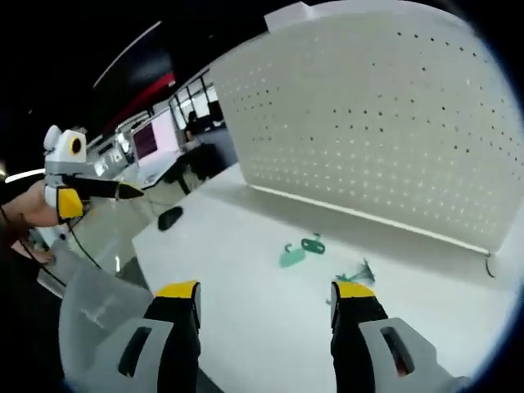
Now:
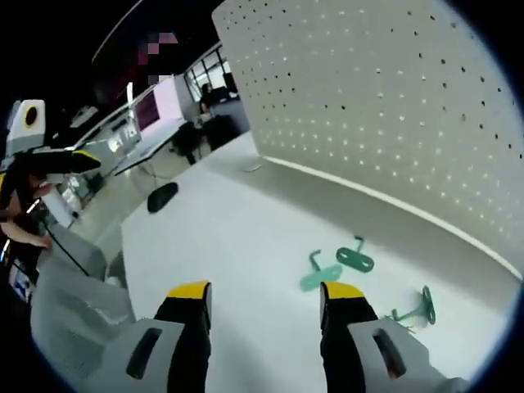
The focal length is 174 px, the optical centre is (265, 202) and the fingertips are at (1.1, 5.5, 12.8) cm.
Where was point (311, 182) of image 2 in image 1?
[289, 203]
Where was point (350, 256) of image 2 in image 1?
[309, 244]
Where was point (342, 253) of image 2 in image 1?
[305, 242]
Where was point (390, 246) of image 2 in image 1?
[342, 237]
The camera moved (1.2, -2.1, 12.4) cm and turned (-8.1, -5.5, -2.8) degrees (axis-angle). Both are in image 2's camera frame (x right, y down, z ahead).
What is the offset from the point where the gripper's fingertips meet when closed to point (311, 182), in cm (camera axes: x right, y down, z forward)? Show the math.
Same point in image 1: (289, 203)
Lens distortion: small
Without the rotation = (289, 203) rotated by (8.1, 5.5, 2.8) degrees = (307, 180)
Shift in x = 307 - 311 = -4 px, too small to triangulate
Depth ≈ 28.7 cm
Right of the camera ≈ 7.9 cm
Down from the camera ≈ -3.5 cm
From the fingertips = (right, down, depth) - fingertips = (7.9, -3.5, 28.7) - (1.1, 5.5, 12.8) = (6.8, -9.0, 15.9) cm
Between the fingers? no
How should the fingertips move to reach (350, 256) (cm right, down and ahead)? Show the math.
Same point in image 1: (309, 244)
Lens distortion: too large to triangulate
Depth ≈ 16.3 cm
Right of the camera ≈ 9.0 cm
Down from the camera ≈ 5.7 cm
From the fingertips = (right, down, depth) - fingertips = (9.0, 5.7, 16.3) - (1.1, 5.5, 12.8) = (7.9, 0.2, 3.5) cm
Between the fingers? no
